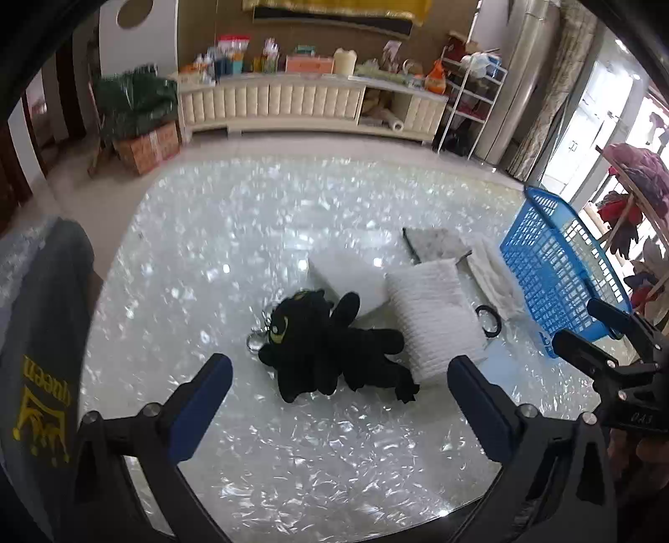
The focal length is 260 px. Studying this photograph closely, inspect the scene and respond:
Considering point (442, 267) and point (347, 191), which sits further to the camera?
point (347, 191)

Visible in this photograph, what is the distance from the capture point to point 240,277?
11.14 inches

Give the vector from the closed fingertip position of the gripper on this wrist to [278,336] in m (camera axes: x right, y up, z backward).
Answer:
(-0.048, -0.012, -0.074)

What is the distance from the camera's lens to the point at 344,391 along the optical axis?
22.8 centimetres

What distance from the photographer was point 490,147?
4.983 ft

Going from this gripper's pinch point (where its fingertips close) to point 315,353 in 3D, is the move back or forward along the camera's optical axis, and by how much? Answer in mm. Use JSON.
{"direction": "forward", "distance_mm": 79}

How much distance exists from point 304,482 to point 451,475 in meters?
0.15

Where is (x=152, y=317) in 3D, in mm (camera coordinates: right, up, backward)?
(-209, -42, -233)

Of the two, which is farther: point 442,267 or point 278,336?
point 442,267

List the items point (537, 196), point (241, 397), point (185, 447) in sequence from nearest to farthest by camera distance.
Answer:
point (185, 447) → point (241, 397) → point (537, 196)

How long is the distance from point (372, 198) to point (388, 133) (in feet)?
4.52

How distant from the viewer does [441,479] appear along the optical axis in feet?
0.59

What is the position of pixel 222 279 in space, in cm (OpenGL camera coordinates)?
(-13.4, 0.1, -27.7)

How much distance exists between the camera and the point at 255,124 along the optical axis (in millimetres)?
1266

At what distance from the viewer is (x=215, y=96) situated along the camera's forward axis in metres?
1.05

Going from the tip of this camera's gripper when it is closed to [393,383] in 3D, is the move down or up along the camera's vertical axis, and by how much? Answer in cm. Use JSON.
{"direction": "down", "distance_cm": 5.8}

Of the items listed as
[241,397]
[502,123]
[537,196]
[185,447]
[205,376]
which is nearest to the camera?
[185,447]

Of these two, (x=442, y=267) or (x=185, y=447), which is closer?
(x=185, y=447)

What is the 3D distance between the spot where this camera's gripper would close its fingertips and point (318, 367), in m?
0.08

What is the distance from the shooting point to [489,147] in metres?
1.52

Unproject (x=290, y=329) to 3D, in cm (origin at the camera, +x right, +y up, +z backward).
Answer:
(-3.8, -4.0, -20.2)

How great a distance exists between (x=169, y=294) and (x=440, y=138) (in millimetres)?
1851

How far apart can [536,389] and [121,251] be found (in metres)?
0.61

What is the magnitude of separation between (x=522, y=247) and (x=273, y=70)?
56.33 inches

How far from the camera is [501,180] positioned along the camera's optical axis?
5.138 feet

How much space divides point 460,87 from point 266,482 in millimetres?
1900

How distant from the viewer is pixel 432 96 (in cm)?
124.2
